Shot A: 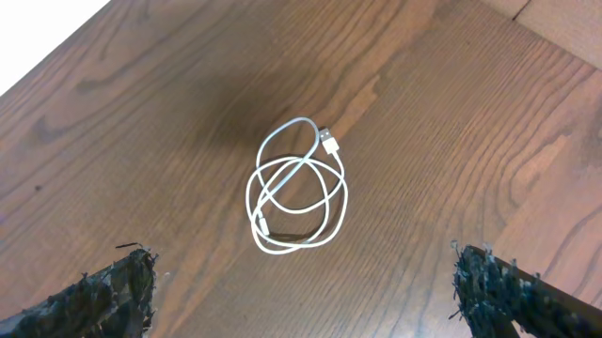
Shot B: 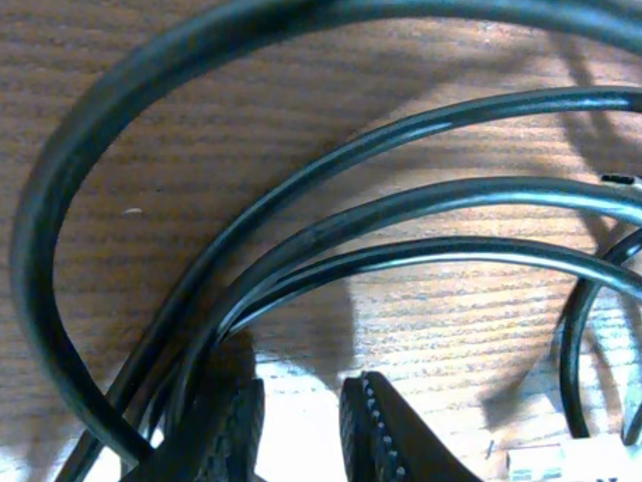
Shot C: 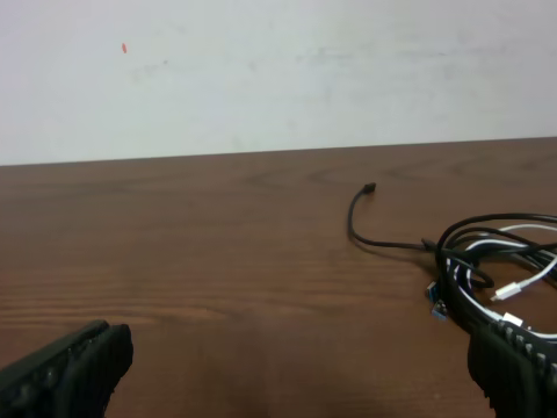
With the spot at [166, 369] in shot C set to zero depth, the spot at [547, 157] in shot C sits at ten inches.
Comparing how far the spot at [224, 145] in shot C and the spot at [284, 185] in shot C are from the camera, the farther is the spot at [224, 145] in shot C.
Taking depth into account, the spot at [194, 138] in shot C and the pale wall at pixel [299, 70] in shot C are eight inches apart.
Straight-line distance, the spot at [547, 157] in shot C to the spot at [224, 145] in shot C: nineteen inches.
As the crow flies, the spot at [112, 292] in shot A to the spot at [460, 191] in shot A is twelve inches.
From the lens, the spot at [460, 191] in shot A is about twelve inches away.
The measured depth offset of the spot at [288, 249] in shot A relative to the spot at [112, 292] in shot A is nine inches.
